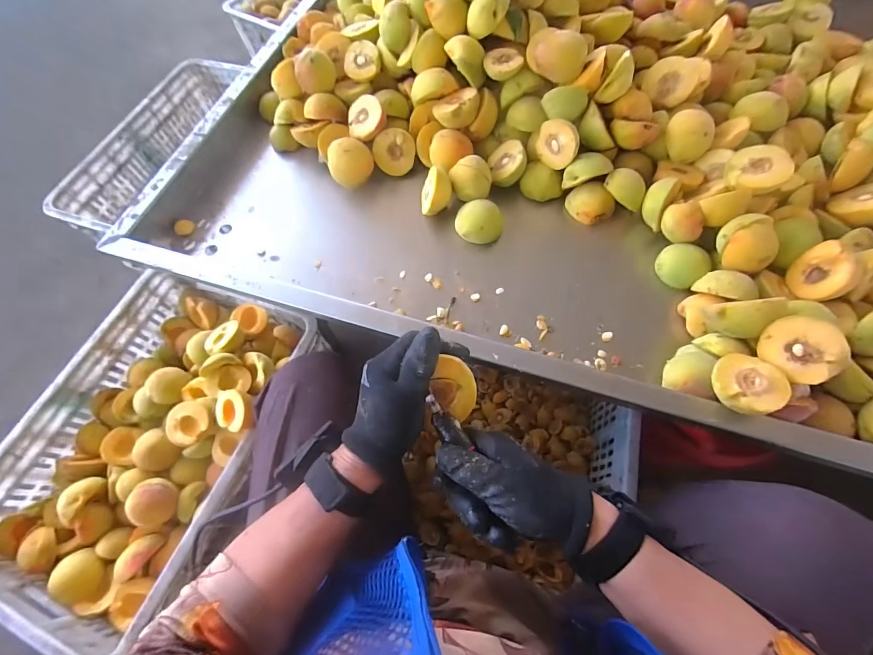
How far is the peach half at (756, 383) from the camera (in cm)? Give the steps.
Endpoints: (711, 383), (790, 383)
Physical span ≈ 7.6 cm
Apparent span = 790 - 711 = 79 px
Focal length ≈ 390 px
Depth = focal length * physical span / apparent span = 390 * 7.6 / 79 = 37.5 cm
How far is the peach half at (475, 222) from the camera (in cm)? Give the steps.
Endpoints: (453, 222), (503, 222)
Physical span ≈ 6.8 cm
Apparent span = 503 - 453 = 50 px
Depth = focal length * physical span / apparent span = 390 * 6.8 / 50 = 53.0 cm
